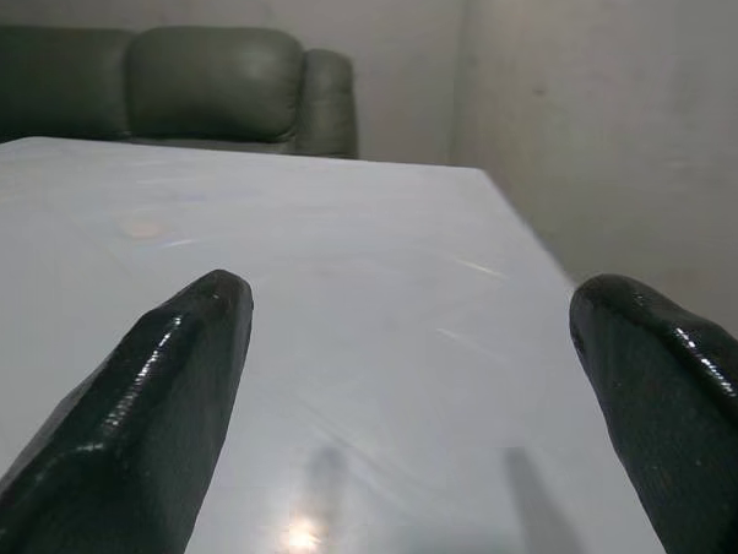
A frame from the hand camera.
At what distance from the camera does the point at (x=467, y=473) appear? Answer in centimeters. roughly 21.5 cm
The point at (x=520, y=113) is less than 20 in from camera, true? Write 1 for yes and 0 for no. 0
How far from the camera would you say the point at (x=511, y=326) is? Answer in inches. roughly 13.0 in
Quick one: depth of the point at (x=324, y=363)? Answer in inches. roughly 11.2 in
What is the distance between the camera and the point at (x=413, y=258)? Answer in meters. roughly 0.433 m
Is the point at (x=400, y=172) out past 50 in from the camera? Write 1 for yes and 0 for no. 0
